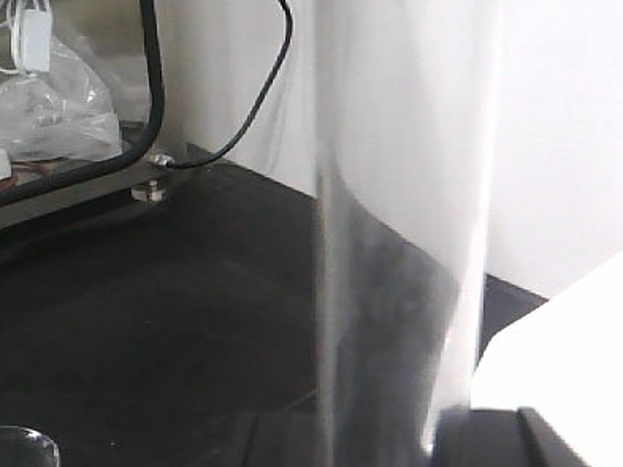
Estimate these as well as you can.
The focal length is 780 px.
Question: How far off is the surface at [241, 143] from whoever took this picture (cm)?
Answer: Maybe 102.9 centimeters.

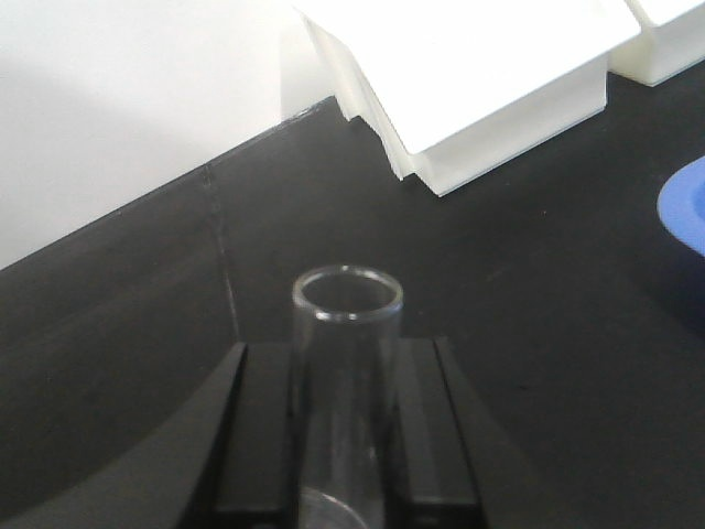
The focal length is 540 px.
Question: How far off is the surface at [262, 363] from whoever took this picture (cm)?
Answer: Maybe 10.5 centimeters.

